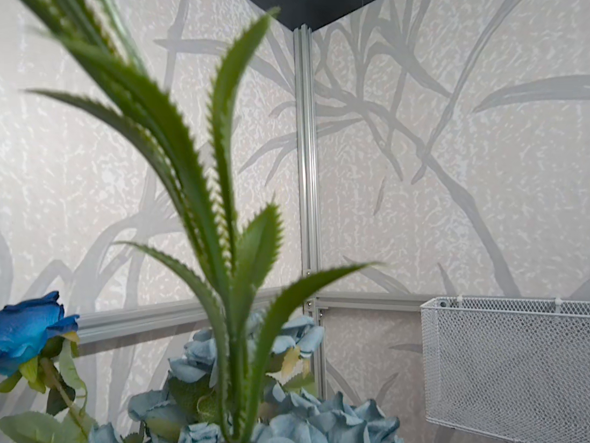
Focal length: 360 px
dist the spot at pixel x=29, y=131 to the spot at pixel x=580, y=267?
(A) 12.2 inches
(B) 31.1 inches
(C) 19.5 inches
(B)

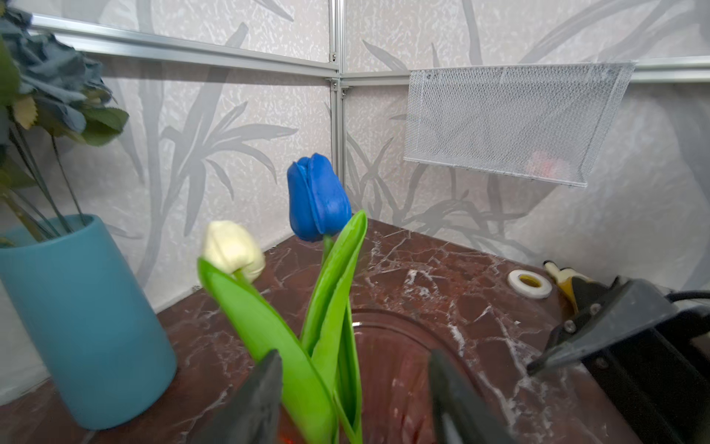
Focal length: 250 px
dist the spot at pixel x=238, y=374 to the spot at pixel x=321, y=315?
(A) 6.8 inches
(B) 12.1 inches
(B)

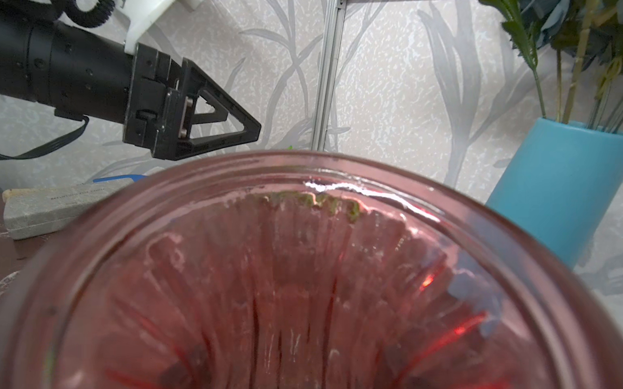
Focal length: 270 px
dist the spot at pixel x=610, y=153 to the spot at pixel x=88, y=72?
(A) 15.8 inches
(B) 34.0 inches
(A)

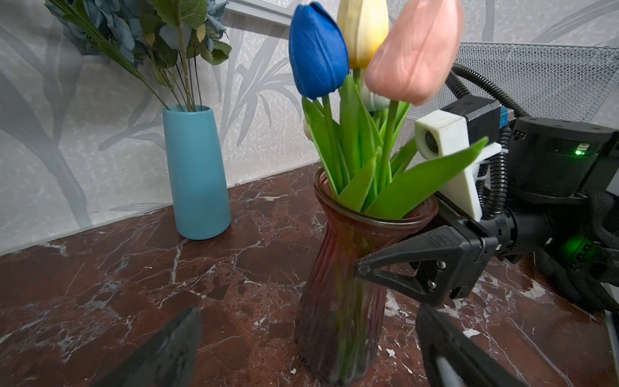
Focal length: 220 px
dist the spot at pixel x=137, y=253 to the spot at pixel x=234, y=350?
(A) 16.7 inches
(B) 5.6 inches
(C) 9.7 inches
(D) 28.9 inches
(C)

